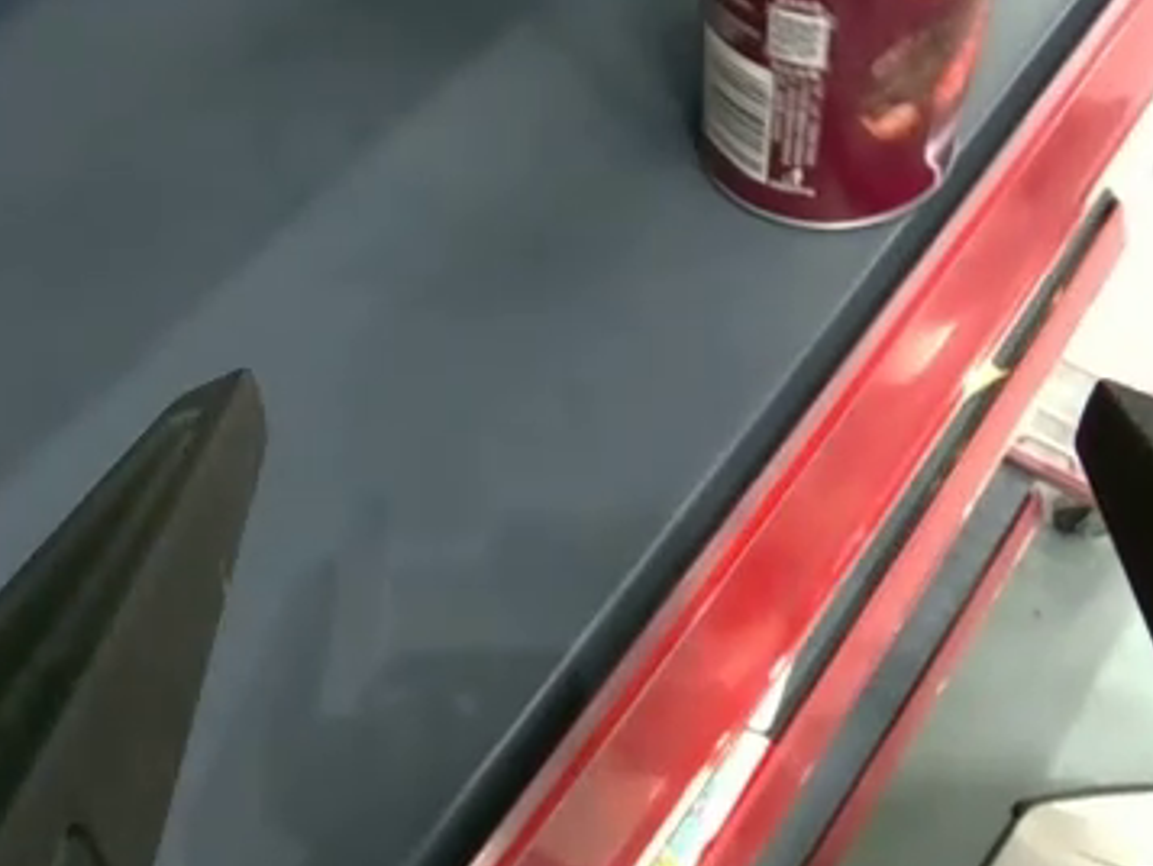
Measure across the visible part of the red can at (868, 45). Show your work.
Physical span ≈ 5.9 cm
Edges: (705, 45), (976, 45)
Span in the image = 976 - 705 = 271 px
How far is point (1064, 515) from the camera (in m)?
1.183
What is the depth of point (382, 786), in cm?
19.6
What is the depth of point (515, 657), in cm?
20.6
